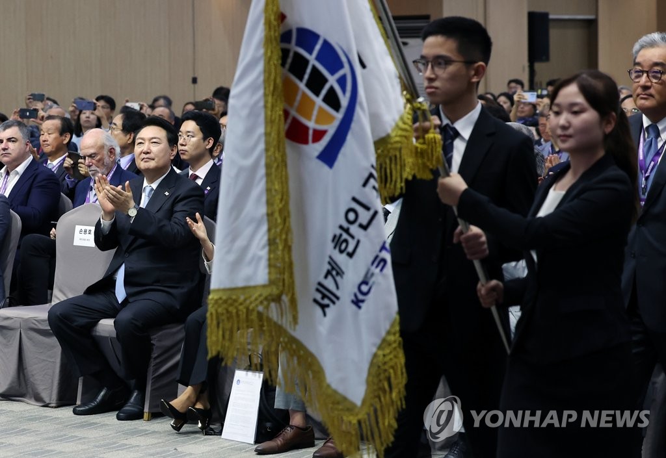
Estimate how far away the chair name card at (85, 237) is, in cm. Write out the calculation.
Edges: (83, 225), (83, 246)
Physical span ≈ 12.4 cm
Apparent span = 246 − 225 = 21 px
Focal length ≈ 1840 px
Distance = focal length × physical span ÷ apparent span = 1840 × 12.4 ÷ 21 = 1086.5 cm
